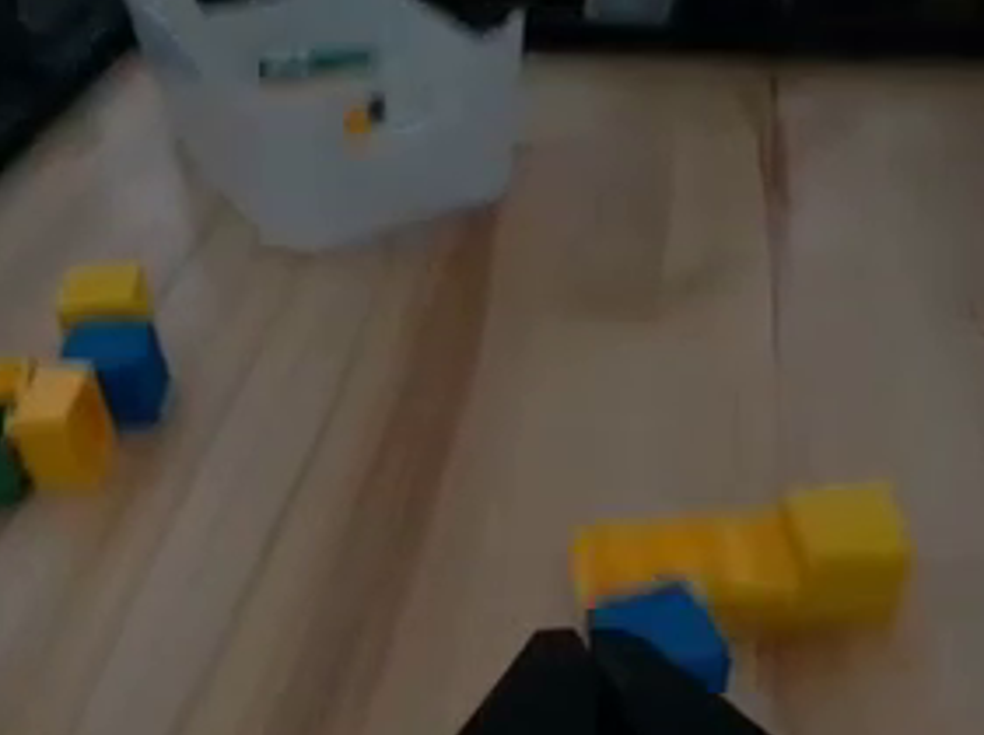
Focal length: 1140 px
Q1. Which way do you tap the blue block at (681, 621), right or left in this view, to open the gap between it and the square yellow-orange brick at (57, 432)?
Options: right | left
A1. right

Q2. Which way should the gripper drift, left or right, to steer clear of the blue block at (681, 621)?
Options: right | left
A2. left

